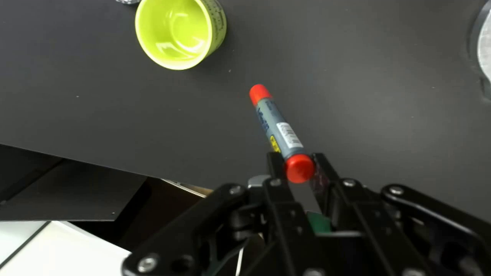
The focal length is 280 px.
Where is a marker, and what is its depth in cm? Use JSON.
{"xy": [287, 146], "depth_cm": 17.1}
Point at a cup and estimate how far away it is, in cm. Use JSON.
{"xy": [179, 25], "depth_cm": 39.1}
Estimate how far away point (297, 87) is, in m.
0.42
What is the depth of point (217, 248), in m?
0.11
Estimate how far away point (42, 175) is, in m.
1.01
